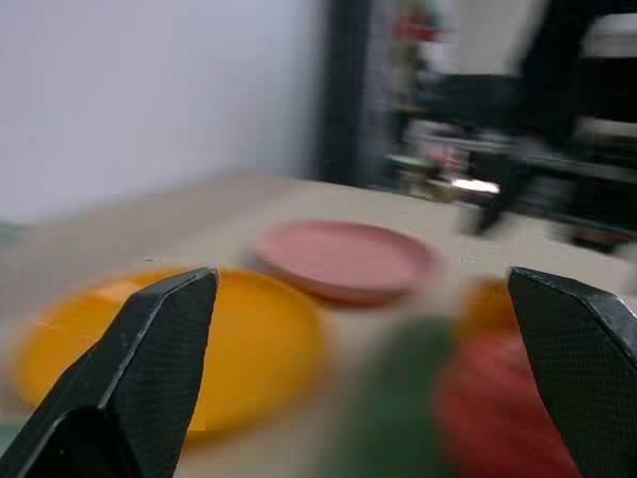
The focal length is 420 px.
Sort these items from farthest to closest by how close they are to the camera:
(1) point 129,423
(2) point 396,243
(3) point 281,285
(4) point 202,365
(2) point 396,243 → (3) point 281,285 → (4) point 202,365 → (1) point 129,423

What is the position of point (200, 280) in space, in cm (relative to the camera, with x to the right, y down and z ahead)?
(-2.5, 0.9, 9.0)

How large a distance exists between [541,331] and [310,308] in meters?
0.251

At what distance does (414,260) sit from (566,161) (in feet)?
0.856

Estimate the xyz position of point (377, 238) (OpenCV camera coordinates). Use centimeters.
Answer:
(7.4, -0.1, 52.4)

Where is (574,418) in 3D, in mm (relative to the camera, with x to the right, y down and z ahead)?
(46, 33, 74)

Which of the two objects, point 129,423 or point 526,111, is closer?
point 129,423

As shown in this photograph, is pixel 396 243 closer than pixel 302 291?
No

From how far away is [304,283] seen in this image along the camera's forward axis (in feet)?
1.238

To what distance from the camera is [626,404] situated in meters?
0.061

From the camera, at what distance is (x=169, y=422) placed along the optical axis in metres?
0.072

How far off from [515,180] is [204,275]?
0.626 ft

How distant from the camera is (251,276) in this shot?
1.218 feet

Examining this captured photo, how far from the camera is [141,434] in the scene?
0.205 ft

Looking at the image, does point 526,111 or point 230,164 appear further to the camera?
point 230,164

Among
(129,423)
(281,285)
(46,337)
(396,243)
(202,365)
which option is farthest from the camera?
(396,243)

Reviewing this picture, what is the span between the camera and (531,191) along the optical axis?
0.230 m

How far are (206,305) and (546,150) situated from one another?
8.01 inches

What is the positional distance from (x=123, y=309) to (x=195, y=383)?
0.076ft

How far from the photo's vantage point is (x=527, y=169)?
0.733ft

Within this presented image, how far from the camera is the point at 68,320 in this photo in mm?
292

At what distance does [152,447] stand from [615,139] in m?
0.233

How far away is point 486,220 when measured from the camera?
23.0 centimetres
